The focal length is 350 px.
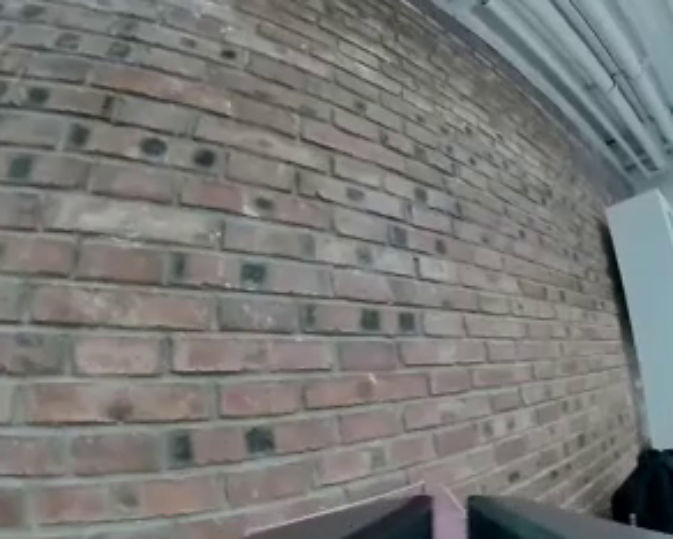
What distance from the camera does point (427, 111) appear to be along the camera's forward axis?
0.879 m

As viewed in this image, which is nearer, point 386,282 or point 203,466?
point 203,466

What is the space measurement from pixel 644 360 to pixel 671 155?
1654 millimetres

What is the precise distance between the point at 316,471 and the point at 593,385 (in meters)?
0.970

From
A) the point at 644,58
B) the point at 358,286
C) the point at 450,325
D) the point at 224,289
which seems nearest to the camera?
the point at 224,289

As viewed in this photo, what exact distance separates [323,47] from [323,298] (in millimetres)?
578

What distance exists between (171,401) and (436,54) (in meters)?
1.129

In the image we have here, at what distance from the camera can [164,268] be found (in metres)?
0.487

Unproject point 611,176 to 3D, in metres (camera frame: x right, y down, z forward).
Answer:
(1.638, -0.660, 1.704)

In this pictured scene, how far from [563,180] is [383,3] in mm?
942

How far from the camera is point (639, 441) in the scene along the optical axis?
95.7 centimetres

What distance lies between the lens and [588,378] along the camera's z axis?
88.3 cm

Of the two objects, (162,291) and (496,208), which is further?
(496,208)

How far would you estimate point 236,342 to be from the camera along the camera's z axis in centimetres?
49.6

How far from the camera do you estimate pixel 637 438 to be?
0.953 meters

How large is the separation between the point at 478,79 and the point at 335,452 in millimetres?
1224

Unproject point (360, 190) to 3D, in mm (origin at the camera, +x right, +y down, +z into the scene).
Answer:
(43, -154, 686)

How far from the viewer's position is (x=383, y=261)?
656 millimetres

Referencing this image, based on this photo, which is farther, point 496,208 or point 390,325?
point 496,208

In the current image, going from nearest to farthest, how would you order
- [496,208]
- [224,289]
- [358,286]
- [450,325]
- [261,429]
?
[261,429], [224,289], [358,286], [450,325], [496,208]

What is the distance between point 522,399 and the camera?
70.7 centimetres

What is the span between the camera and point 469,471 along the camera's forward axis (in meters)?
0.577

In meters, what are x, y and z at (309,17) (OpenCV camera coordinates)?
(-0.095, -0.588, 0.776)
